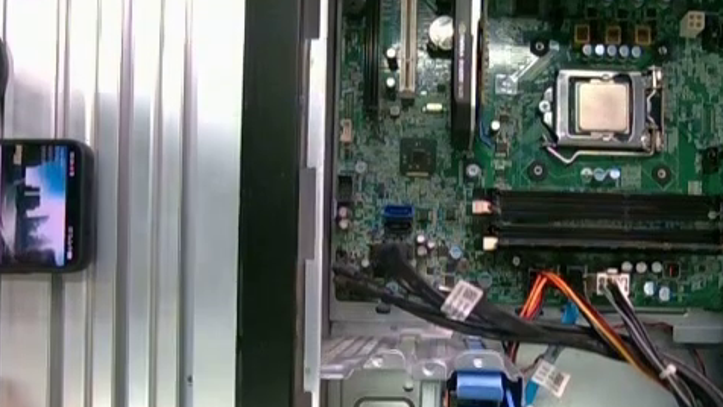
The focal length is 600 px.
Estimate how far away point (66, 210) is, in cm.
35.6
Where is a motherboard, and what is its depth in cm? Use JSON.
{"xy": [539, 79], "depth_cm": 36.1}
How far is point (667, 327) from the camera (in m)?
0.370
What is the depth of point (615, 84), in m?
0.358
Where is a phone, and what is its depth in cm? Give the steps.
Location: (28, 187)
Edge pixels: (29, 140), (29, 272)
Size in the image = 272 − 140 = 132 px
True size ≈ 7.9 cm
Depth = focal length × true size ÷ size in the image = 600 × 7.9 ÷ 132 = 35.9 cm
